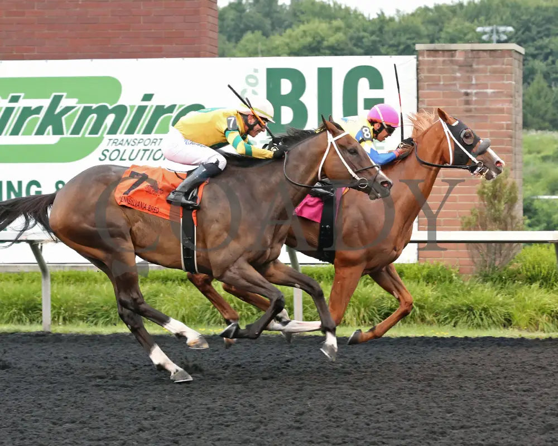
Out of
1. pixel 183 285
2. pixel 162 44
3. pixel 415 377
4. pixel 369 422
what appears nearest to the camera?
pixel 369 422

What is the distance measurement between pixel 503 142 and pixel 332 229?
6314 millimetres

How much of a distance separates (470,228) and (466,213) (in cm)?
94

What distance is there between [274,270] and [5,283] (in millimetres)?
7097

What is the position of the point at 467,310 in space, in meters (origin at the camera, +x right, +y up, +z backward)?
(1.68, -0.78, -15.52)

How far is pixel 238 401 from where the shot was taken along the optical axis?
30.2 ft

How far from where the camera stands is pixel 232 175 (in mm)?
11094

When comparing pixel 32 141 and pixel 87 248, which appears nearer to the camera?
pixel 87 248

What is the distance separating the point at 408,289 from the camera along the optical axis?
52.4 ft

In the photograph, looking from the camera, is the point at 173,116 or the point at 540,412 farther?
the point at 173,116

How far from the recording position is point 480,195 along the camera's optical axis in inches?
658

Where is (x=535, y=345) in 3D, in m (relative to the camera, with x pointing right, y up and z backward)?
(1.92, -0.92, -13.00)

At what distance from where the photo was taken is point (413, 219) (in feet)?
39.9

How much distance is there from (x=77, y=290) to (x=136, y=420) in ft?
28.1

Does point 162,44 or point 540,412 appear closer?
point 540,412

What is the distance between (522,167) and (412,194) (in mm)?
7066

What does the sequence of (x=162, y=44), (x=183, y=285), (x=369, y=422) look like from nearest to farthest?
(x=369, y=422)
(x=183, y=285)
(x=162, y=44)

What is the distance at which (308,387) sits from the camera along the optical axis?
9.95 metres

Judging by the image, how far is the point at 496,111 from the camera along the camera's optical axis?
59.1ft

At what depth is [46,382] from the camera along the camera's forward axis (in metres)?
10.6

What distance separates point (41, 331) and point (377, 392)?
19.1 feet

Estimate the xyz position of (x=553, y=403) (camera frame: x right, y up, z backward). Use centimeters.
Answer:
(140, -92, -891)

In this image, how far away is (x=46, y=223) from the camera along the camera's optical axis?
39.1 feet
